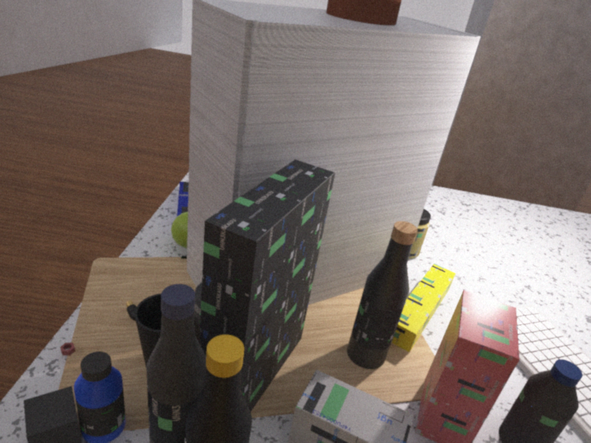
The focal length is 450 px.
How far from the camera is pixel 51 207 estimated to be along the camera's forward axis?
202.4 centimetres

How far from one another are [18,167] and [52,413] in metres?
2.188

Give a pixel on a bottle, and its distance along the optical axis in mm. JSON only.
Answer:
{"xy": [543, 406], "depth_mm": 531}

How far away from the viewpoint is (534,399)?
1.770 ft

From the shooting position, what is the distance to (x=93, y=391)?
1.554 feet

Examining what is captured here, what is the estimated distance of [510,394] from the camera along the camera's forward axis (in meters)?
0.664

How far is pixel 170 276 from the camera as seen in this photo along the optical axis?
2.560 feet

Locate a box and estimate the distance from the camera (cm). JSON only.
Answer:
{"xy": [468, 370], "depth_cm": 50.8}

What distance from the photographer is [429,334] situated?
29.53 inches

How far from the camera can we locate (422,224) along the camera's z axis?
0.894m

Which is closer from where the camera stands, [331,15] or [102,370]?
[102,370]

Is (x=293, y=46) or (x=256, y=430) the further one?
(x=256, y=430)

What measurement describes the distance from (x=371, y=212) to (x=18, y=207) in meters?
1.840

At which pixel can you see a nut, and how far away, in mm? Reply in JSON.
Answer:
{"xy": [69, 351], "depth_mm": 606}

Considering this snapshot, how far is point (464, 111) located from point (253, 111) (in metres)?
2.025

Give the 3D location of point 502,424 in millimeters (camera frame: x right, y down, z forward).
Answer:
(277, 271, 599)

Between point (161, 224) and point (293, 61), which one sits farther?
point (161, 224)

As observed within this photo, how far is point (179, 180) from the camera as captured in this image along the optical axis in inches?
95.10

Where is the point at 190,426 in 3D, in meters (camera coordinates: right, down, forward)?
(-0.092, 0.180, 0.394)

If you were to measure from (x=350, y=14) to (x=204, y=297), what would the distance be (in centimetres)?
41.5
